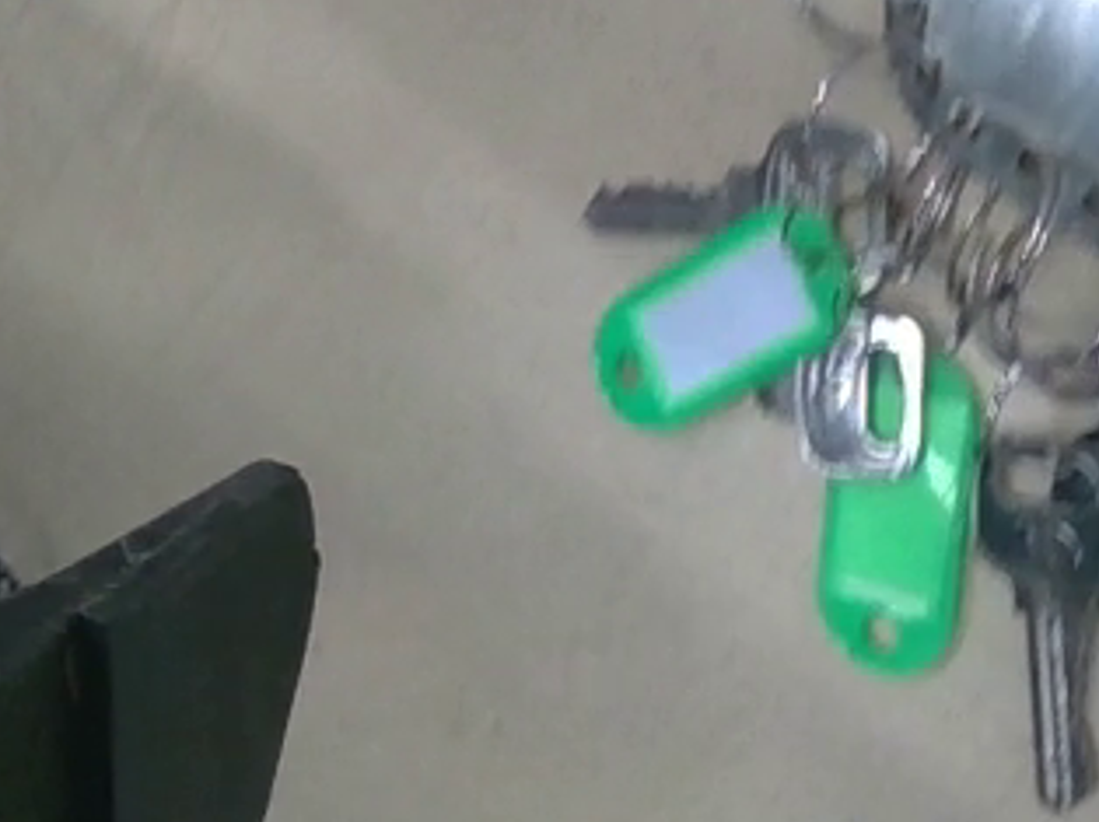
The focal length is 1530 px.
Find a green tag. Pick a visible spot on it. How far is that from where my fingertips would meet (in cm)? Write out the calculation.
Where the fingertips would meet: pixel (740, 492), depth ≈ 15.0 cm
Green tag: pixel (733, 313), depth ≈ 22.0 cm
Ahead = object depth - fingertip depth = 22.0 - 15.0 = 7.0 cm
Right of the fingertips ≈ -0.2 cm
Down from the fingertips ≈ -1.9 cm
Total distance = √(ahead² + right² + down²) = √(7.0² + (-0.2)² + (-1.9)²) = 7.3 cm
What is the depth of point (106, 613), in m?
0.102
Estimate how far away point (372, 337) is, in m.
0.267
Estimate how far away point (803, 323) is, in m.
0.214
